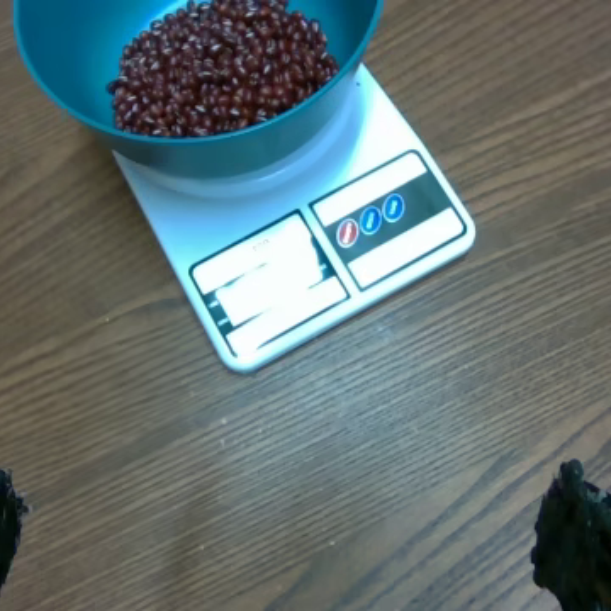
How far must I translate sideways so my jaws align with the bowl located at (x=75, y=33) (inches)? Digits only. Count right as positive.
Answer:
-4.3
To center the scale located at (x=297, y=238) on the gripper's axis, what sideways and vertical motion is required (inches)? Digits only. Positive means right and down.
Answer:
0.2, 1.0
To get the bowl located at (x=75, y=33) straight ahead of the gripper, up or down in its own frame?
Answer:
up
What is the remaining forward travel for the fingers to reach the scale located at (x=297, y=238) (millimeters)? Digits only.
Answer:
208
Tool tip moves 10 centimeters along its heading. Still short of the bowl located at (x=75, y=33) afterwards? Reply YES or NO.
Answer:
YES
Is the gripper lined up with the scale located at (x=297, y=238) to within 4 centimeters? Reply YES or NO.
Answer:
YES
